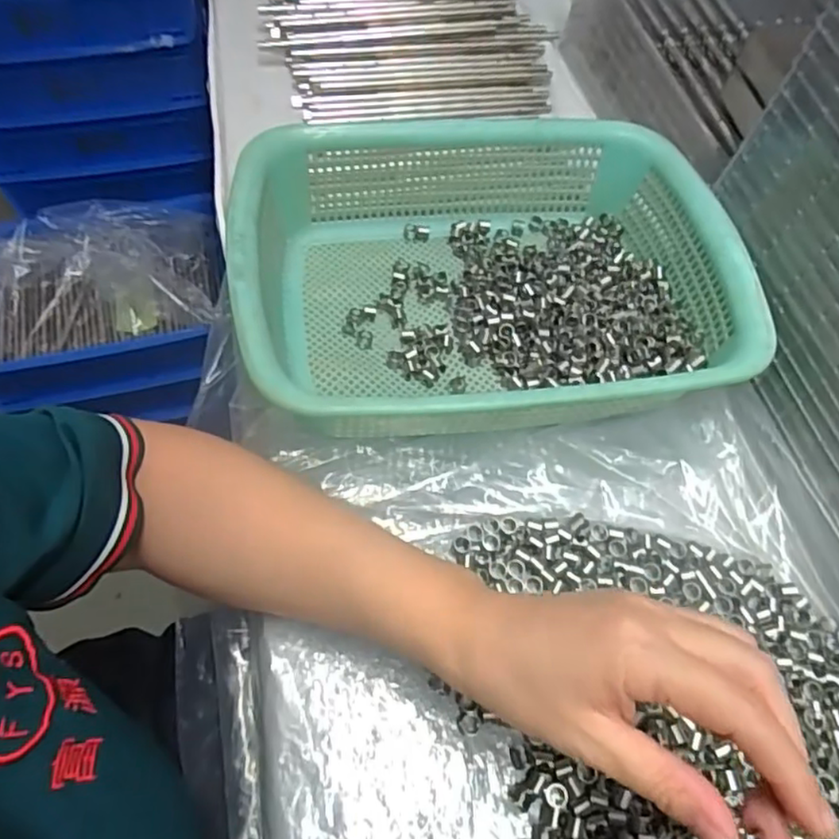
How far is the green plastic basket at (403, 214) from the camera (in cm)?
39.9
